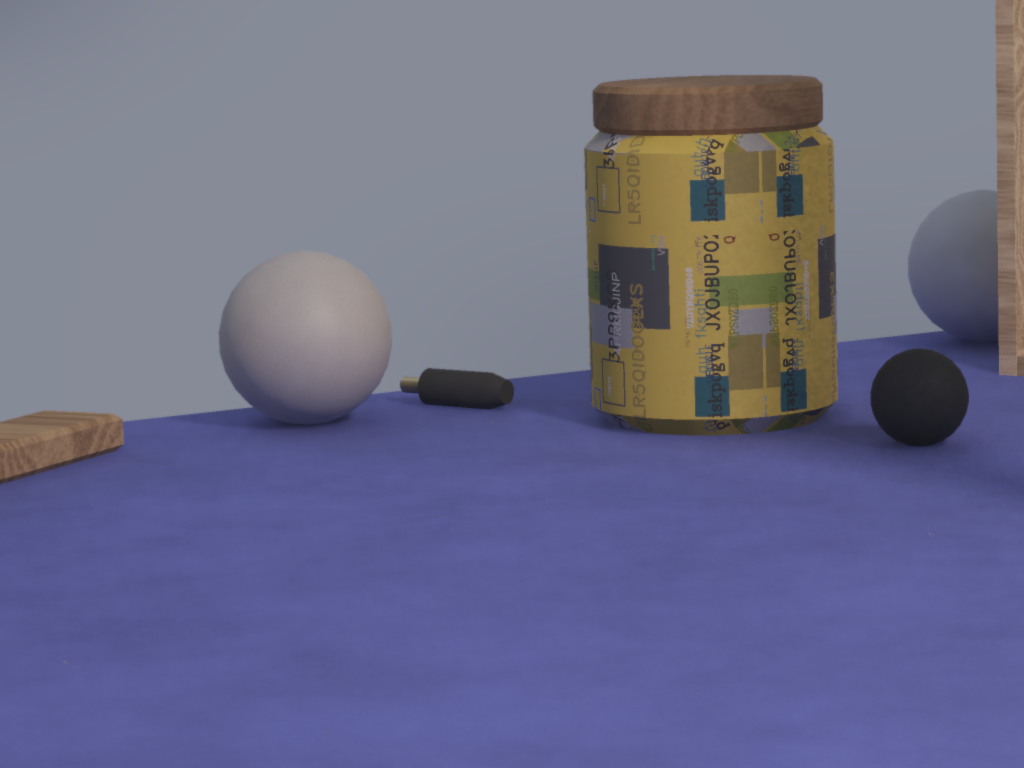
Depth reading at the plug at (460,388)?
By my estimate, the plug at (460,388) is 1.056 m from the camera.
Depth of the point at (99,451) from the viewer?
Along the camera's viewing axis, the point at (99,451) is 0.986 m out.
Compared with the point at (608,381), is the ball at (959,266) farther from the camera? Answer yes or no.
yes
